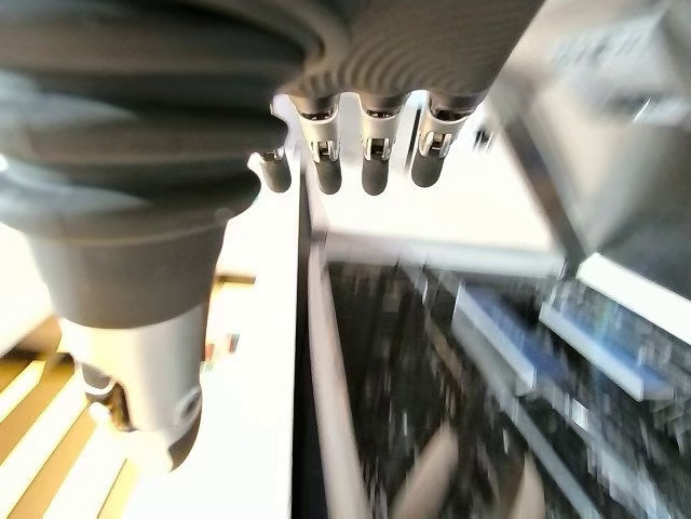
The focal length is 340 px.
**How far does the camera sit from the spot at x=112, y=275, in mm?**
60 mm

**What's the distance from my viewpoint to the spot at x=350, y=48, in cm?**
6.5 cm

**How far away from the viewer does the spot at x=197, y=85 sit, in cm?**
5.0 cm

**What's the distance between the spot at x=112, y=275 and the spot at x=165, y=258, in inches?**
0.4 in

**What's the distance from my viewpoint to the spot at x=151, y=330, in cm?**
7.0 cm

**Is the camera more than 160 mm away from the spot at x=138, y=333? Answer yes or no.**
no

